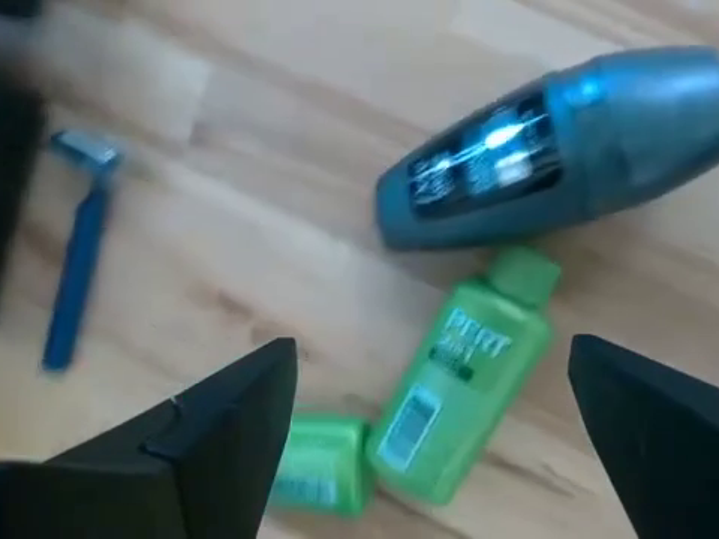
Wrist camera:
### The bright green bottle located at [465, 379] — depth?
6.4 inches

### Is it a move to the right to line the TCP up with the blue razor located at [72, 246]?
no

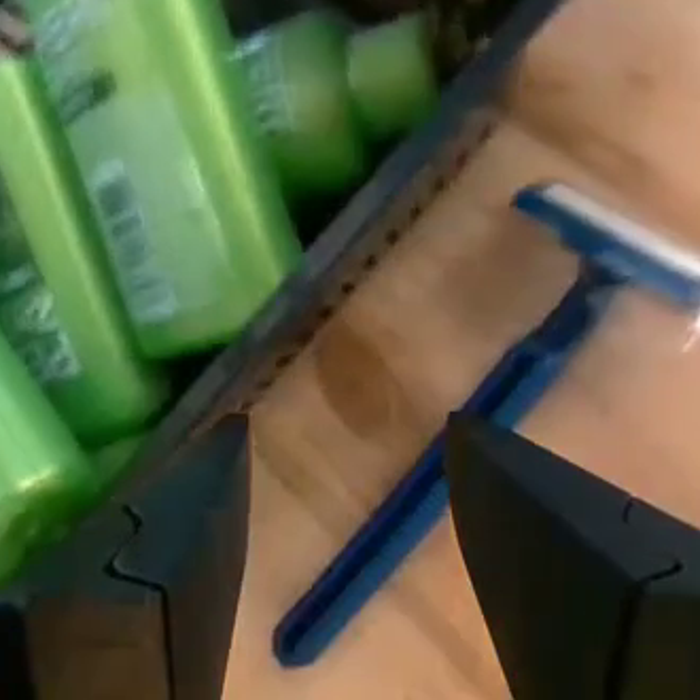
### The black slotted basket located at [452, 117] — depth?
3.9 inches

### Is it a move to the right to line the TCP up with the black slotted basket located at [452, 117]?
yes

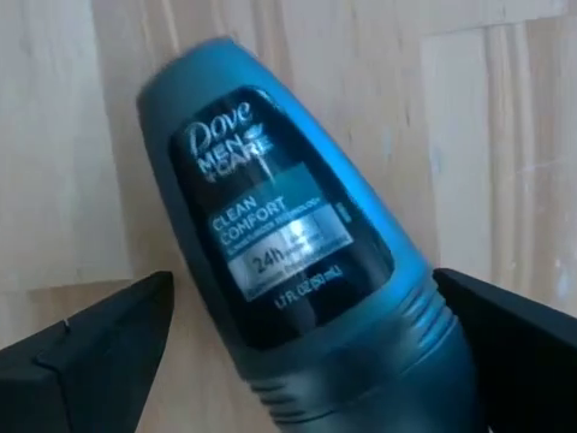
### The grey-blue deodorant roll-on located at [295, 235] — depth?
2.7 inches

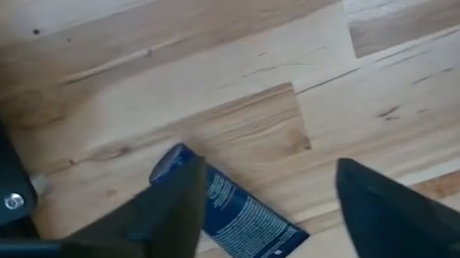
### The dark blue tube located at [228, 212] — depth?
8.1 inches

